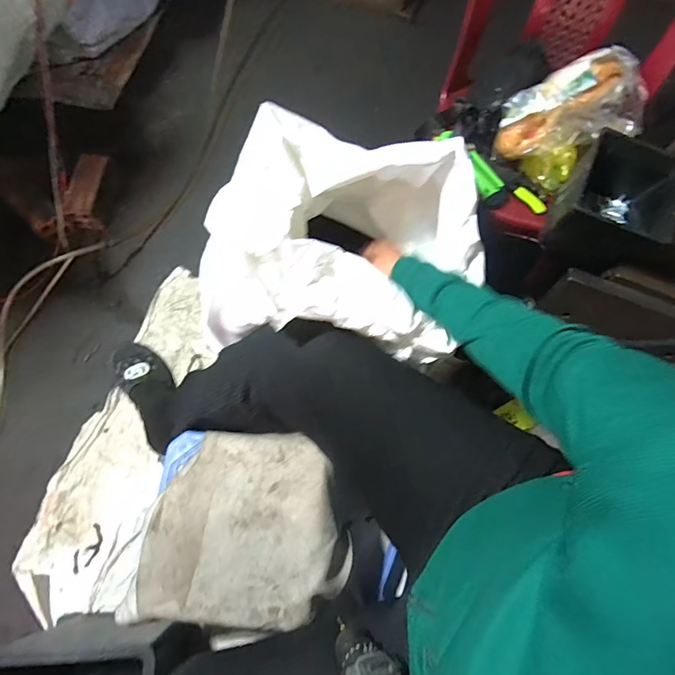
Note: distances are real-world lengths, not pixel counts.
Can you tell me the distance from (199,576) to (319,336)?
1.187 ft

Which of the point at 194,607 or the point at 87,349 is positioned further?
the point at 87,349

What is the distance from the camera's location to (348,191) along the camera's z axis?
0.562 meters

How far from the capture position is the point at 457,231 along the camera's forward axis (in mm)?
562

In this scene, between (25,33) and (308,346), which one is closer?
(308,346)

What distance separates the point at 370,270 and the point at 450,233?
155mm

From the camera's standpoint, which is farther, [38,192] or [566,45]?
[38,192]

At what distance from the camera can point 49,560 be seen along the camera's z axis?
75.0 centimetres

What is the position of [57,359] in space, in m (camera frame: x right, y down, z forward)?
(-0.603, 0.046, 0.873)

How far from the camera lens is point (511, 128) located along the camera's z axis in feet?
2.062

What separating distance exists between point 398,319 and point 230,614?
434 mm

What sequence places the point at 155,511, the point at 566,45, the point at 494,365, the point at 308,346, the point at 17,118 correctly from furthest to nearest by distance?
the point at 17,118 > the point at 566,45 > the point at 155,511 > the point at 308,346 > the point at 494,365

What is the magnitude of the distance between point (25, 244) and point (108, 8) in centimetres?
71.6

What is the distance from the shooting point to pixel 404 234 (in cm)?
61.3

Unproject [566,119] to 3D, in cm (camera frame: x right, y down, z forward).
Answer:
(33.6, -32.1, 59.7)

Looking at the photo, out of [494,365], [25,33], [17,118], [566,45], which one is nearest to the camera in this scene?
[494,365]

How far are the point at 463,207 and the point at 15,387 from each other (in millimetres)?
952

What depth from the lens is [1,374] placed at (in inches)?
33.79

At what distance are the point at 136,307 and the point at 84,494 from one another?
0.399m

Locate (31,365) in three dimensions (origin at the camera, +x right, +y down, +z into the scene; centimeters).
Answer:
(-65.6, 6.0, 86.9)

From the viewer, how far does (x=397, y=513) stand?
1.620 ft

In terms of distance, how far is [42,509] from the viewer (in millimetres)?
767

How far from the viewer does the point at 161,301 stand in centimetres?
92.8
